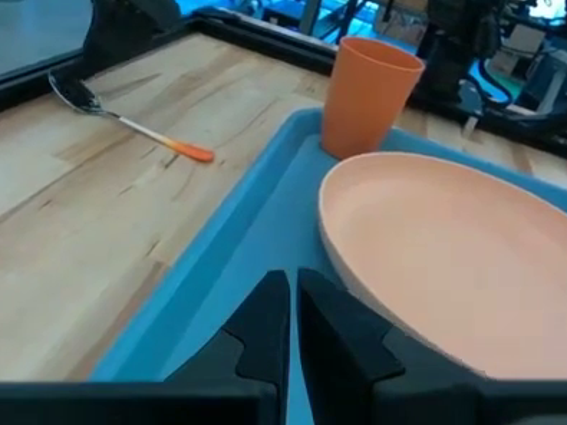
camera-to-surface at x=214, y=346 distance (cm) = 7
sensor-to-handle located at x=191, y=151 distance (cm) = 40
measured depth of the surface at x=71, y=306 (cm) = 24
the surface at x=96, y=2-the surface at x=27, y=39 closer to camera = surface at x=96, y=2
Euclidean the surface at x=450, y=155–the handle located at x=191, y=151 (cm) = 27
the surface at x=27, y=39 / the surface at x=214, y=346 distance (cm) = 307
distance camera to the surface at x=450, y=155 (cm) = 50
